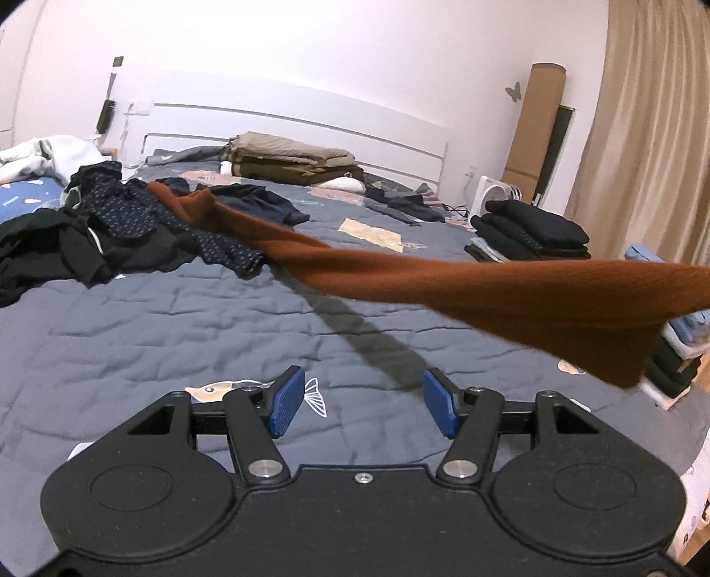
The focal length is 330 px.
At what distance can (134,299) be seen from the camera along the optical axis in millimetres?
358

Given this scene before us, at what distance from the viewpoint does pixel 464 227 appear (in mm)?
1476

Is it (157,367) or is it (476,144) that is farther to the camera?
(476,144)

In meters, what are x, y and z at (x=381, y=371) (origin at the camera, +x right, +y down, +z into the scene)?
(0.020, 0.092, 0.385)

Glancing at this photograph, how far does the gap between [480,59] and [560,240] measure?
1.646m

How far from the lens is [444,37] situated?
1.543 meters

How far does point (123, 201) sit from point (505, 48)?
2.367 m

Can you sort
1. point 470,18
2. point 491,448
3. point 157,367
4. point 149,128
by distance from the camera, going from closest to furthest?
point 491,448, point 157,367, point 149,128, point 470,18

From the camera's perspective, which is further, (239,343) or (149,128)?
(149,128)

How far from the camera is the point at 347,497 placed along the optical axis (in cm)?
5.2

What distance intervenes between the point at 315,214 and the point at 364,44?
1239 mm

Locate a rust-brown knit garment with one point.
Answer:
(488,284)

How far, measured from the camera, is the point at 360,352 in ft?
1.343

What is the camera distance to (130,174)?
3.590ft

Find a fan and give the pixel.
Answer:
[496,195]

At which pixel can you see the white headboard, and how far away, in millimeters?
(310, 119), 1543 millimeters

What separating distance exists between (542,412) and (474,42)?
2.325m

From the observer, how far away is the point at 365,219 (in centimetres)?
109.8

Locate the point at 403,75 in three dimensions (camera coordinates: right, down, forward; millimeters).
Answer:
(219, -1242, 1601)

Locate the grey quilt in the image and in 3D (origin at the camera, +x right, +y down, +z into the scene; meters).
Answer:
[177, 328], at (-0.217, 0.041, 0.340)

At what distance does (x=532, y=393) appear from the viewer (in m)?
0.413
